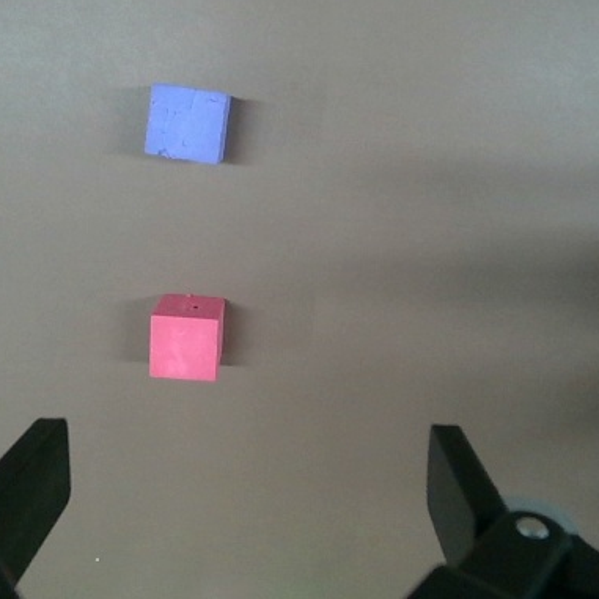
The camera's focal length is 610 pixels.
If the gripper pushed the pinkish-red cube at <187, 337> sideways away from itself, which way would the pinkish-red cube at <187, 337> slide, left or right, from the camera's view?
left

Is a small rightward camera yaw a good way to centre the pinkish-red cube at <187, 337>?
no

